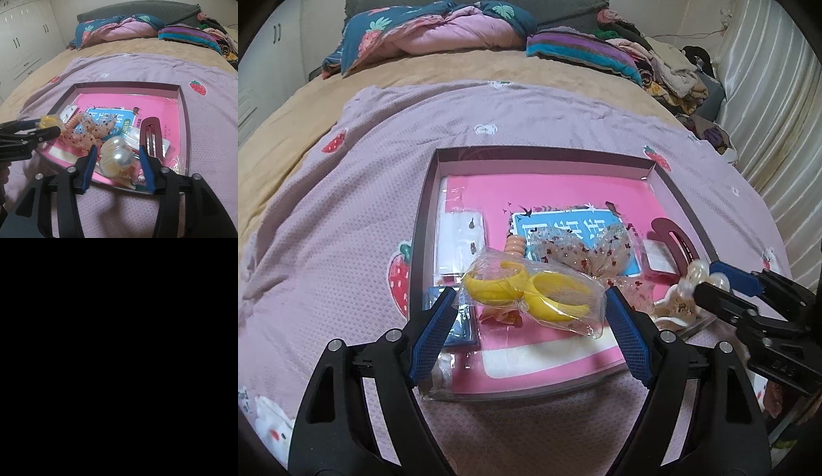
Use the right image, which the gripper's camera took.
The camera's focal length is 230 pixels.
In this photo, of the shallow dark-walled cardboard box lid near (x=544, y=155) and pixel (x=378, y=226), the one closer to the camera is pixel (x=378, y=226).
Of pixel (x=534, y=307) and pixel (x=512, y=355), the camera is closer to pixel (x=534, y=307).
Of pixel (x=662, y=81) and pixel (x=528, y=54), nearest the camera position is pixel (x=528, y=54).
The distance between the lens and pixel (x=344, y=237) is 16.8cm.
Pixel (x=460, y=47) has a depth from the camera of 74.6cm.
